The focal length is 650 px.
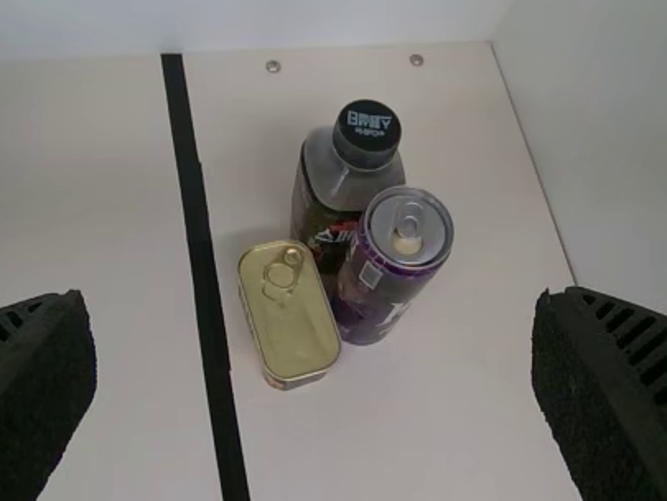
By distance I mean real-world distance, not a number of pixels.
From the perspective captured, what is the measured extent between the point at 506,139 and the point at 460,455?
0.30 m

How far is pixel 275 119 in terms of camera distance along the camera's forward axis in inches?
22.78

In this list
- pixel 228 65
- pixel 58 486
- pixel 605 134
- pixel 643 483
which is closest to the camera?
pixel 643 483

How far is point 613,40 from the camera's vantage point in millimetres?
480

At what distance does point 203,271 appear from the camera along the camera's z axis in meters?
0.51

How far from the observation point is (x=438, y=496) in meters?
0.47

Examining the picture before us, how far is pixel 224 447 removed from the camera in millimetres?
457

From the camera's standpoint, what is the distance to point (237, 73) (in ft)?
1.94

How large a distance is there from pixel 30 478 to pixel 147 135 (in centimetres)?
49.1

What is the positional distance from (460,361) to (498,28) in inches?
13.41

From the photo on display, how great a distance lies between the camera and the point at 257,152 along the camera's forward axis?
0.56 metres

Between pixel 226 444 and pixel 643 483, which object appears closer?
pixel 643 483

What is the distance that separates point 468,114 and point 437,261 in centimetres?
28.6

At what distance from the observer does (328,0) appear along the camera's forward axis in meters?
0.57

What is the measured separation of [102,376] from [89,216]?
0.422ft

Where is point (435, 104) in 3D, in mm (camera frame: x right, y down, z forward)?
(97, -138, 615)

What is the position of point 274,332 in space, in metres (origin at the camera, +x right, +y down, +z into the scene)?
(-0.041, 0.057, 0.452)

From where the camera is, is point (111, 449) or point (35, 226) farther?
point (35, 226)

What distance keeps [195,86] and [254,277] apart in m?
0.21

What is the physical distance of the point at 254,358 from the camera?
0.49m

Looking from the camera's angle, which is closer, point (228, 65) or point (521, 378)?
point (521, 378)

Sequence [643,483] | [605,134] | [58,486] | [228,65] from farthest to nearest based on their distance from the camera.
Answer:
1. [228,65]
2. [605,134]
3. [58,486]
4. [643,483]

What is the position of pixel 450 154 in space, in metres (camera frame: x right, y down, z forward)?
(0.108, -0.088, 0.595)
